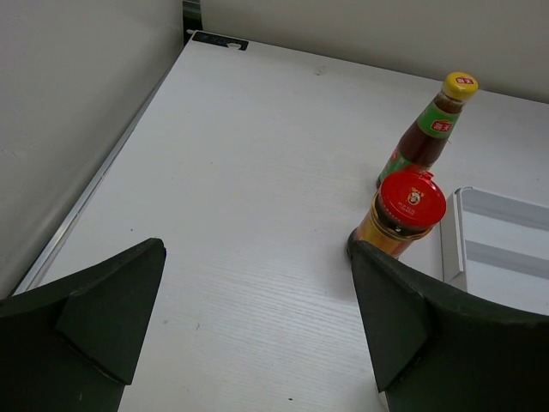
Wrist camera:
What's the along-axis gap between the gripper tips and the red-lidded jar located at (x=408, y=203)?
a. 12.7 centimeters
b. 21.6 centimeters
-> a. 12.7 centimeters
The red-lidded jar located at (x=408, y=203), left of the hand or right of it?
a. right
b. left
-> a. right
